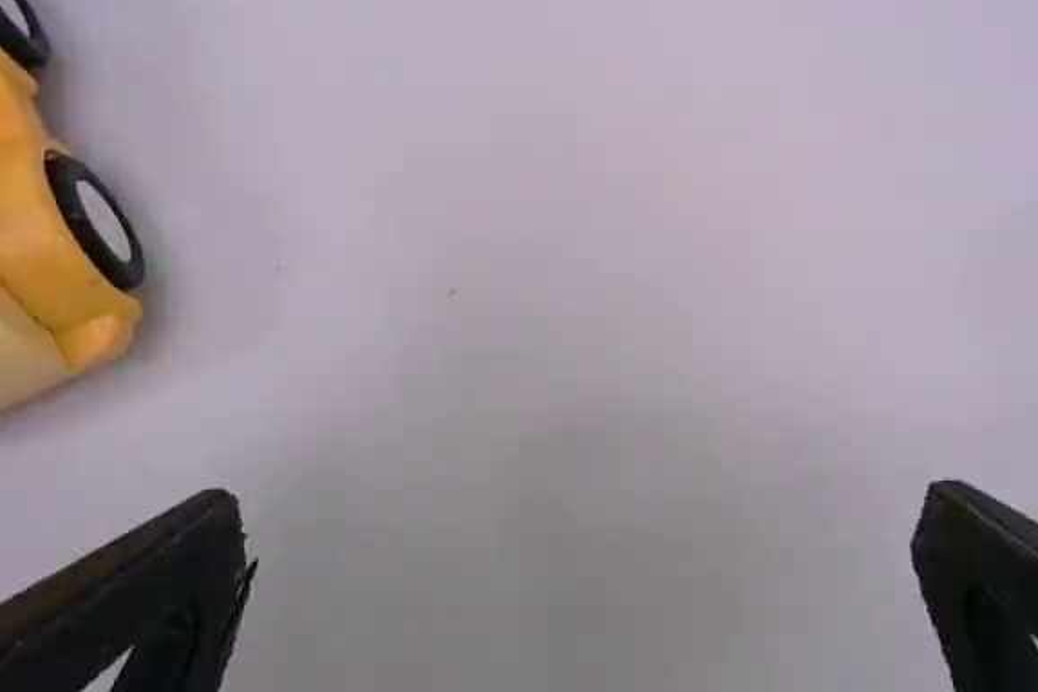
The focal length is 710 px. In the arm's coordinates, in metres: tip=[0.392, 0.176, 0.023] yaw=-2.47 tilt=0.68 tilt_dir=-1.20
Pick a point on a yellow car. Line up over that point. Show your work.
Yellow car: at (53, 241)
Where the gripper would land: (518, 481)
Error right in the picture ≈ -0.082 m
Error up in the picture ≈ 0.042 m
Picture right, in the arm's axes = (cos(yaw), sin(yaw)) = (cos(-2.47), sin(-2.47)) = (-0.783, -0.622)
Picture up, in the arm's axes = (-sin(yaw), cos(yaw)) = (0.622, -0.783)
Move = error right × picture right + error up × picture up = -0.082 × (-0.783, -0.622) + 0.042 × (0.622, -0.783) = (0.090, 0.018) m
Target = tip + move = (0.392, 0.176) + (0.090, 0.018) = (0.482, 0.194) m
Distance to move = √(0.090² + 0.018²) = 0.092 m
Lined up already (within 0.02 m)? 0.092 ≥ 0.02, so no
